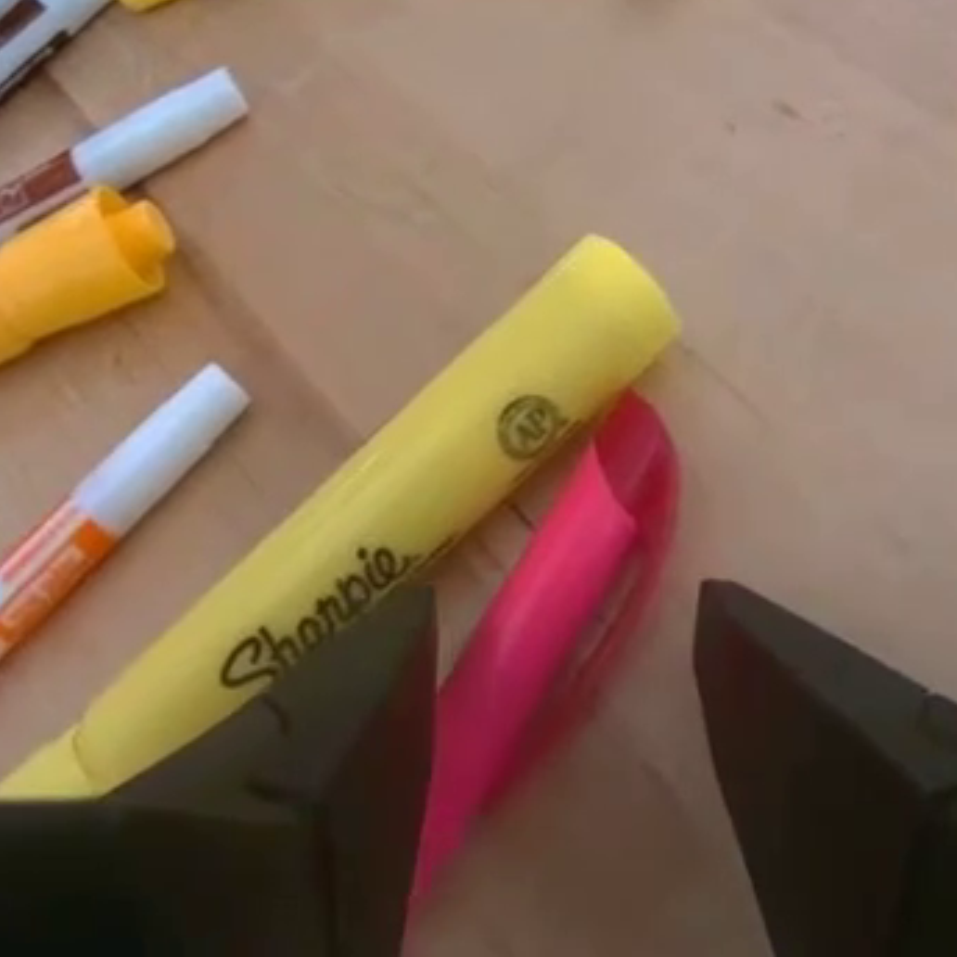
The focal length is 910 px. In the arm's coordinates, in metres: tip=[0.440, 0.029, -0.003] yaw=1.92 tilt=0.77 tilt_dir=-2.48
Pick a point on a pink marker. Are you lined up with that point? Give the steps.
Pink marker: pixel (513, 708)
Spot straight below the gripper: (577, 618)
Error right in the picture ~ -0.008 m
Error up in the picture ~ -0.010 m
Picture right, in the arm's axes = (cos(yaw), sin(yaw)) = (cos(1.92), sin(1.92)) = (-0.342, 0.940)
Picture up, in the arm's axes = (-sin(yaw), cos(yaw)) = (-0.940, -0.342)
Move = error right * picture right + error up * picture up = -0.008 * (-0.342, 0.940) + (-0.010) * (-0.940, -0.342) = (0.012, -0.004) m
New position = tip + move = (0.440, 0.029) + (0.012, -0.004) = (0.452, 0.025) m
Distance to move = sqrt(0.012**2 + (-0.004)**2) = 0.013 m
Lined up (within 0.02 m)? 0.013 < 0.02, so yes
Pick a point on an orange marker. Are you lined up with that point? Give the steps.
Orange marker: pixel (6, 607)
Spot straight below the gripper: (577, 618)
Error right in the picture ~ -0.085 m
Error up in the picture ~ 0.006 m
Picture right, in the arm's axes = (cos(yaw), sin(yaw)) = (cos(1.92), sin(1.92)) = (-0.342, 0.940)
Picture up, in the arm's axes = (-sin(yaw), cos(yaw)) = (-0.940, -0.342)
Move = error right * picture right + error up * picture up = -0.085 * (-0.342, 0.940) + 0.006 * (-0.940, -0.342) = (0.023, -0.082) m
New position = tip + move = (0.440, 0.029) + (0.023, -0.082) = (0.463, -0.053) m
Distance to move = sqrt(0.023**2 + (-0.082)**2) = 0.085 m
Lined up (within 0.02 m)? 0.085 >= 0.02, so no
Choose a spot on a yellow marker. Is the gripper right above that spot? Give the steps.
Yellow marker: pixel (82, 265)
Spot straight below the gripper: (577, 618)
Error right in the picture ~ -0.076 m
Error up in the picture ~ 0.058 m
Picture right, in the arm's axes = (cos(yaw), sin(yaw)) = (cos(1.92), sin(1.92)) = (-0.342, 0.940)
Picture up, in the arm's axes = (-sin(yaw), cos(yaw)) = (-0.940, -0.342)
Move = error right * picture right + error up * picture up = -0.076 * (-0.342, 0.940) + 0.058 * (-0.940, -0.342) = (-0.029, -0.091) m
New position = tip + move = (0.440, 0.029) + (-0.029, -0.091) = (0.411, -0.062) m
Distance to move = sqrt((-0.029)**2 + (-0.091)**2) = 0.096 m
Lined up (within 0.02 m)? 0.096 >= 0.02, so no
